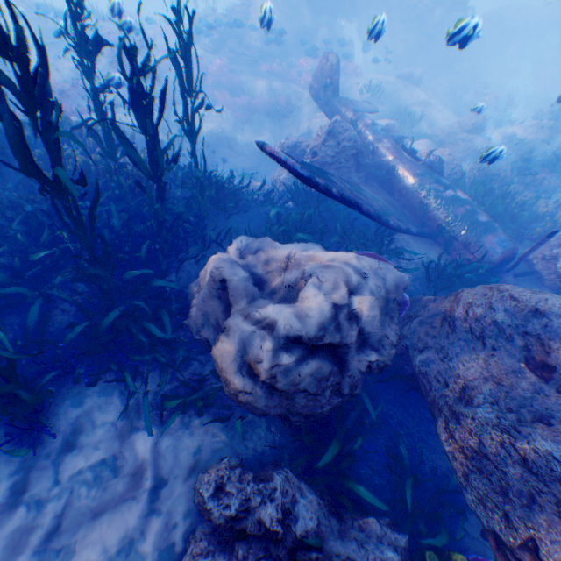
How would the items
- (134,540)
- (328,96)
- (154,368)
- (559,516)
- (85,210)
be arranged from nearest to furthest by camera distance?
(559,516) < (134,540) < (154,368) < (85,210) < (328,96)

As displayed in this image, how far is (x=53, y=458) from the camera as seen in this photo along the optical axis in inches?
150

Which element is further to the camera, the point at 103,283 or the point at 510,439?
the point at 103,283

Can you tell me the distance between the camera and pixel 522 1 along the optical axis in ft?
170

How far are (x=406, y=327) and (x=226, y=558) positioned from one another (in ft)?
13.5

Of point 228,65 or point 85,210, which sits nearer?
point 85,210

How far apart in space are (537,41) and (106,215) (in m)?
49.9

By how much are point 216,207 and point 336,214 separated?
3.62 m

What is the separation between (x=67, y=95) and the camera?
42.7ft

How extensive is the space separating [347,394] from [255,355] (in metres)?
1.42

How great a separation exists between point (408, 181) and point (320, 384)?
7.85 meters

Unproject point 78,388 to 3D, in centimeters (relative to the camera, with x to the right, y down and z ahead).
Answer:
(-308, 165, 428)

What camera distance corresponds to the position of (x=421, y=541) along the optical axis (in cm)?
333

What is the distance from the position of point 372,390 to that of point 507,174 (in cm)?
1338

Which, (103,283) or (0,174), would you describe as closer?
(103,283)

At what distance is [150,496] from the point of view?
12.4ft

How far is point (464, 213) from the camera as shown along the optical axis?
7.76m

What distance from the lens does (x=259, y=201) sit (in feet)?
26.7

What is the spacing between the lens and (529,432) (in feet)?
10.2

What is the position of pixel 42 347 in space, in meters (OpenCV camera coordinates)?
(-3.61, 1.02, 4.25)

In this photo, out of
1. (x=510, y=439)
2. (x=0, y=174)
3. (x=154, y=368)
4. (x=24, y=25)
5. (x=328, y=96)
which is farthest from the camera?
(x=24, y=25)

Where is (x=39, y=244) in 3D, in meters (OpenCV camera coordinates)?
(-4.31, -0.65, 5.03)

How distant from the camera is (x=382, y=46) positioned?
25.5 metres
